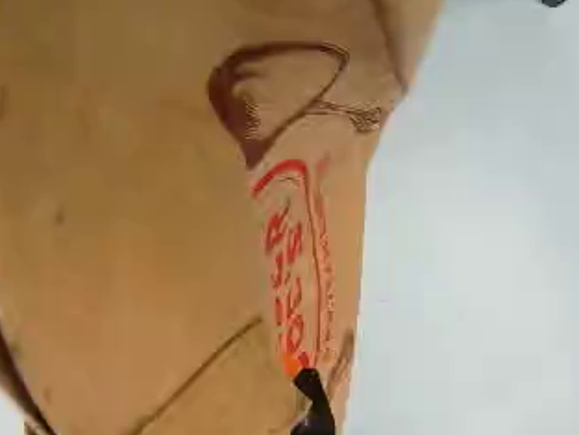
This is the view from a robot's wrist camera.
How far away from the viewer does point [417, 424] sit? No need to be exact. Spell it out. -> one thousand one hundred thirty-two millimetres
How far is point [422, 284] from where the picture was taken? No need to be exact. Spell it out. -> one thousand one hundred three millimetres
Tell me how far into the scene point [529, 306] sits, measured from the camera. No need to be exact. Spell it out. -> one thousand one hundred forty-nine millimetres
Tell me how far into the scene point [428, 280] sits, measured from the camera. No need to be exact. Spell it out. -> one thousand one hundred four millimetres
Depth of point [404, 335] from the viewer? No need to be exact. Spell it out. -> one thousand one hundred eight millimetres
What's the z-distance of point [372, 389] from the camera? No need to be exact. Spell it out. -> one thousand one hundred six millimetres
depth from camera for point [566, 248]
No need to be exact. Spell it out. -> one thousand one hundred fifty millimetres
